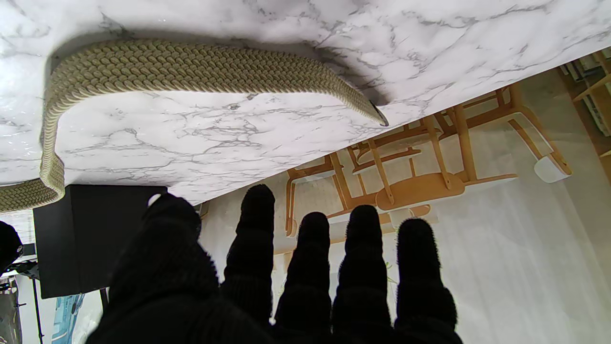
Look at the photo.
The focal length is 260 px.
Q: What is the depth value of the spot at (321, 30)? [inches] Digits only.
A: 6.7
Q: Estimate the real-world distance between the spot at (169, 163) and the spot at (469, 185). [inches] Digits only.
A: 21.8
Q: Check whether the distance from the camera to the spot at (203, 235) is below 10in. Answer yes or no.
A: no
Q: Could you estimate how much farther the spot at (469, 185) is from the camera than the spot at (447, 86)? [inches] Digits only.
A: 8.7
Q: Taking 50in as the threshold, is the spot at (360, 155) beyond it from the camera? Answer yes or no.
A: no
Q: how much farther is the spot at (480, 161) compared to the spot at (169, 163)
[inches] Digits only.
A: 6.8
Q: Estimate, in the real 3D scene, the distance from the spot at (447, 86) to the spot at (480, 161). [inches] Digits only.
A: 11.9
